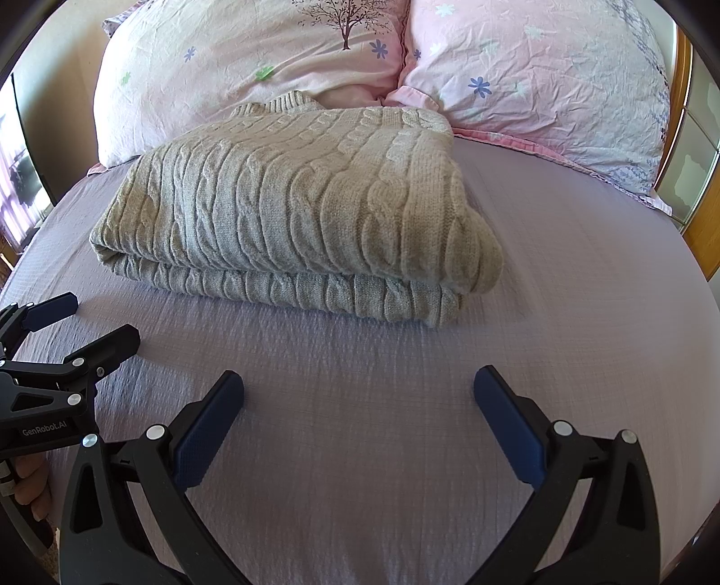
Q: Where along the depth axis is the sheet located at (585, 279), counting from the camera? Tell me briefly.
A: I'd say 0.139 meters.
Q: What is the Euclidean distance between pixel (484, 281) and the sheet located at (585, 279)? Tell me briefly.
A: roughly 0.114 meters
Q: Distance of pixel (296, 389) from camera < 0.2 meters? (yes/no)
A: yes
